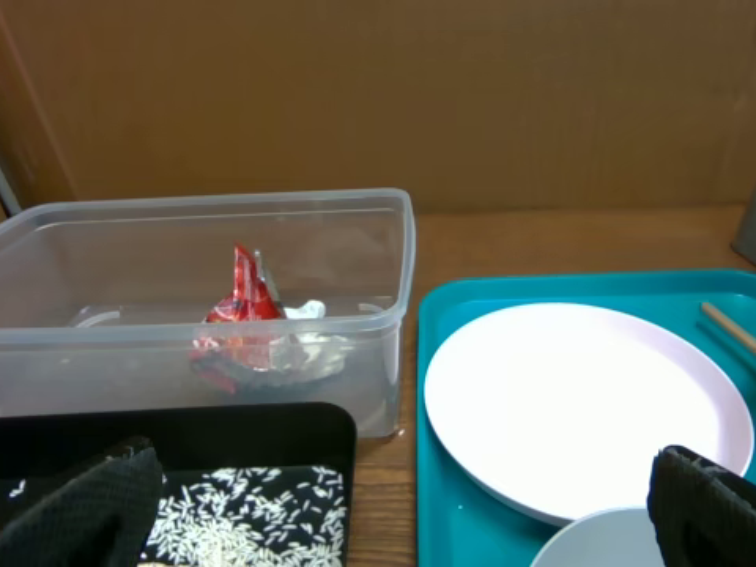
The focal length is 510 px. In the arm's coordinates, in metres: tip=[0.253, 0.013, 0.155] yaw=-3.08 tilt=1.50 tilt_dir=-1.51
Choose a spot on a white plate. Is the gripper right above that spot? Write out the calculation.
White plate: pixel (569, 386)
Going straight down, the gripper lands: below the image
Error right in the image ≈ 0.102 m
Error up in the image ≈ 0.194 m
Image right, in the arm's axes = (cos(yaw), sin(yaw)) = (cos(-3.08), sin(-3.08)) = (-0.998, -0.062)
Image up, in the arm's axes = (-sin(yaw), cos(yaw)) = (0.062, -0.998)
Move = error right × image right + error up × image up = 0.102 × (-0.998, -0.062) + 0.194 × (0.062, -0.998) = (-0.090, -0.200) m
Goal = tip + move = (0.253, 0.013) + (-0.090, -0.200) = (0.163, -0.187) m
Distance to move = √((-0.090)² + (-0.200)²) = 0.219 m
Lined up (within 0.02 m)? 0.219 ≥ 0.02, so no
